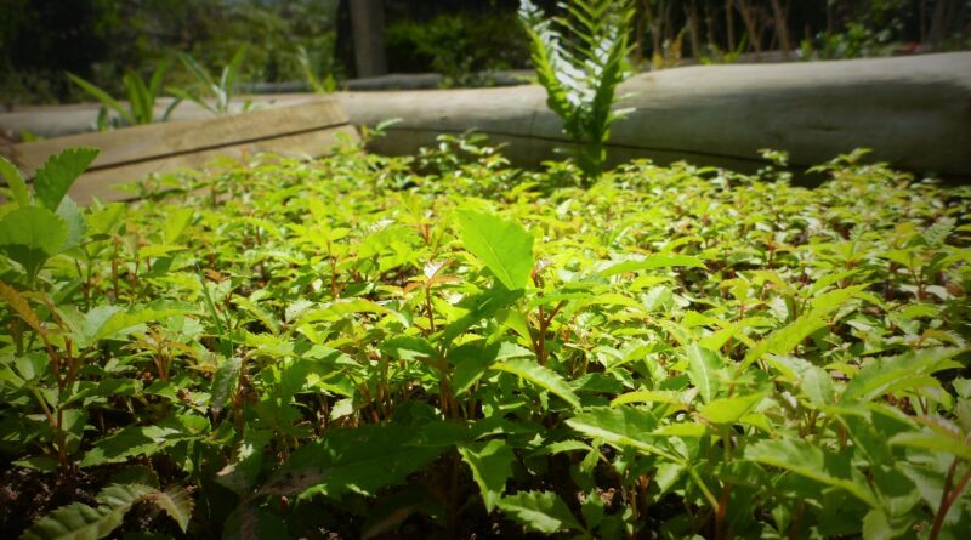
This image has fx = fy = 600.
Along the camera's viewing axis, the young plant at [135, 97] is 4.6 feet out.
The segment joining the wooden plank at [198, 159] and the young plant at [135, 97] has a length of 1.4 feet.
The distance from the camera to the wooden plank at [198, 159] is 3.7 feet.
